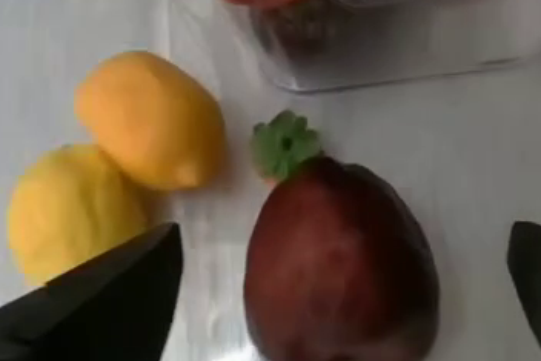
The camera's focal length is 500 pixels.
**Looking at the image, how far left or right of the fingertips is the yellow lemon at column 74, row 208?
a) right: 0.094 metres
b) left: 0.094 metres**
b) left: 0.094 metres

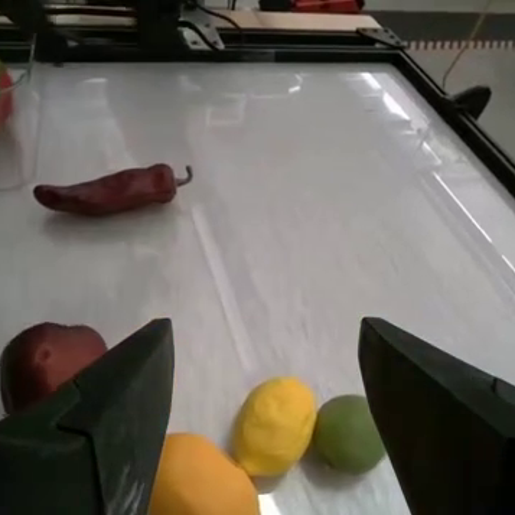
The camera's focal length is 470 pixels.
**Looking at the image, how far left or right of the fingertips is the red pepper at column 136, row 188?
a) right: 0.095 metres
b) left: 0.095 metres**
b) left: 0.095 metres

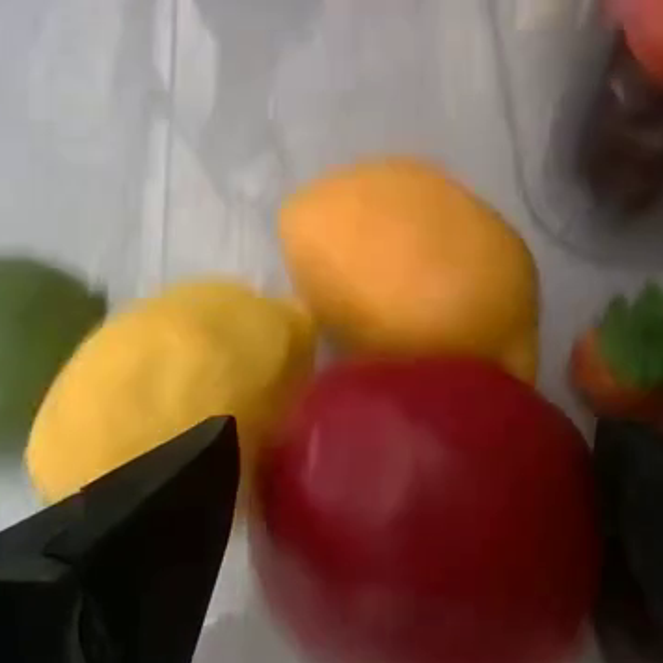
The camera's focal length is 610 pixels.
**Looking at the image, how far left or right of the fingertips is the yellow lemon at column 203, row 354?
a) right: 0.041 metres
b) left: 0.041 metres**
b) left: 0.041 metres

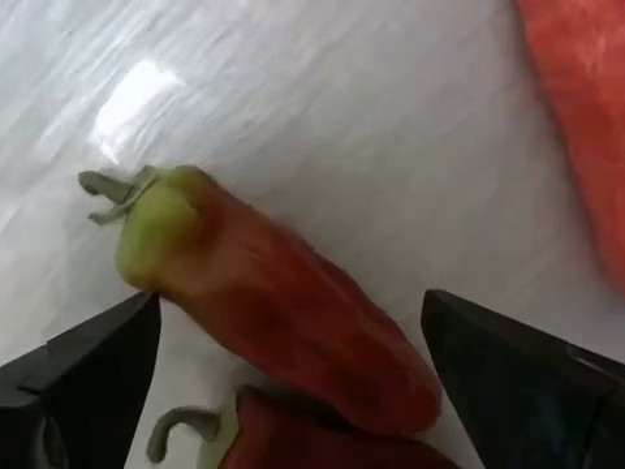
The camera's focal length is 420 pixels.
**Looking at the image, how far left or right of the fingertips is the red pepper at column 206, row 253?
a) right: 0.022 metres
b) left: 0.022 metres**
b) left: 0.022 metres

